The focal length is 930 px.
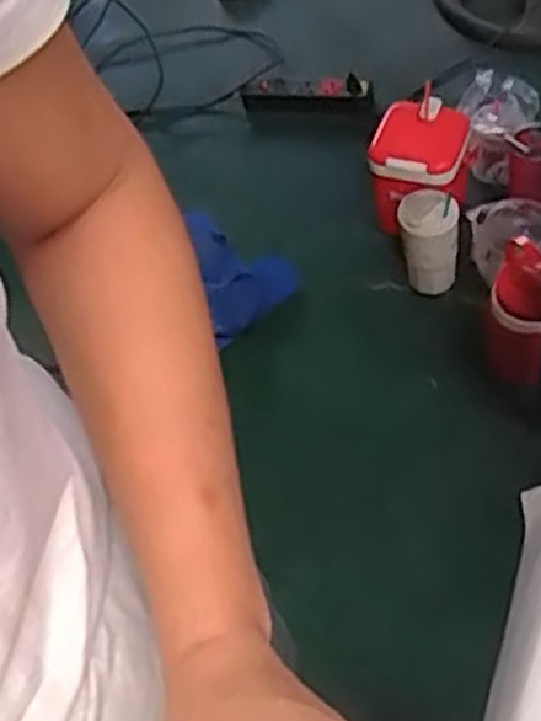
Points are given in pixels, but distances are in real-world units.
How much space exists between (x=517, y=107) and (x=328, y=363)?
555 millimetres

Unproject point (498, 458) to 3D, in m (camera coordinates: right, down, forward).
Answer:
(0.329, 0.141, 1.305)

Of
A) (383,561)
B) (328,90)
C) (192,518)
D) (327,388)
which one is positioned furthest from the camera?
(328,90)

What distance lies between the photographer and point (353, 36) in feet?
6.83

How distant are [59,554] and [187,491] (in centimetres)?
5.2

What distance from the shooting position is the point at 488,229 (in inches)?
61.06

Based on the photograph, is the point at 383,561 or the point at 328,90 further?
the point at 328,90

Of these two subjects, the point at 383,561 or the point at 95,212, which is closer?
the point at 95,212

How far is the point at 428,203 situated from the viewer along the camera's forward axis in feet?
4.92

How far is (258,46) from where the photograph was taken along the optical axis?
2.10 m

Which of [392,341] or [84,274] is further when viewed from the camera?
[392,341]

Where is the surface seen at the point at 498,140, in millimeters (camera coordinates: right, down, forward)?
(398, -382, 1592)

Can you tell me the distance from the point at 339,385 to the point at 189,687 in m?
1.21

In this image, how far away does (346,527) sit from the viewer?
1.33 meters

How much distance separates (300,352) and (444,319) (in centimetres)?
25.2

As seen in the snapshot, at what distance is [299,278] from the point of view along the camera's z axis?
168.0 cm

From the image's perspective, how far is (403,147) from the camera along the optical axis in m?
1.56

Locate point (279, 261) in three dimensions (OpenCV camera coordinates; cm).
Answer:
(2.0, -17.9, 169.3)

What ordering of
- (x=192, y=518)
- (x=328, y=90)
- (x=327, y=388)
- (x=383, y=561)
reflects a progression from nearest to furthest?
(x=192, y=518)
(x=383, y=561)
(x=327, y=388)
(x=328, y=90)

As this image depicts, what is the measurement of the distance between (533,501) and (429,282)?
3.513ft

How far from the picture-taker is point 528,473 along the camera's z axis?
1265 millimetres

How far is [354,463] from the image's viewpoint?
1398 mm

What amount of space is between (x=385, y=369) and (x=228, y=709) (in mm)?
1228
